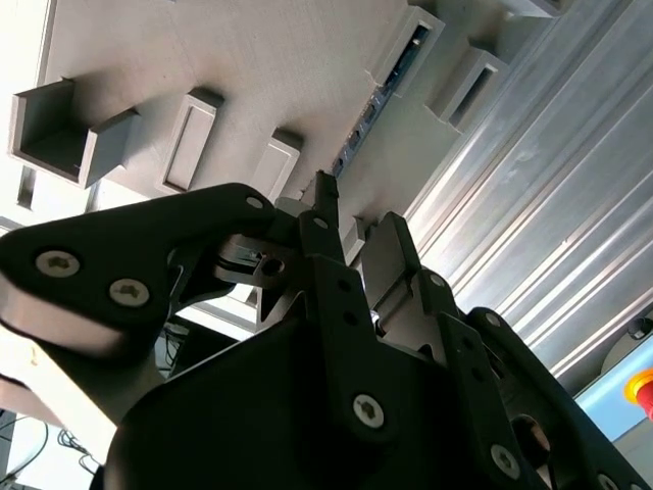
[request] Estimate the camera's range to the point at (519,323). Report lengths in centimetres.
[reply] about 29.6 centimeters
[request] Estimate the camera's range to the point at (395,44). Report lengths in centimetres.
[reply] about 17.9 centimeters
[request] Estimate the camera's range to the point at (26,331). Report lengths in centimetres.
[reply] about 6.6 centimeters
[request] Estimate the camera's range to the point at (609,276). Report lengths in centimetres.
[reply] about 27.3 centimeters
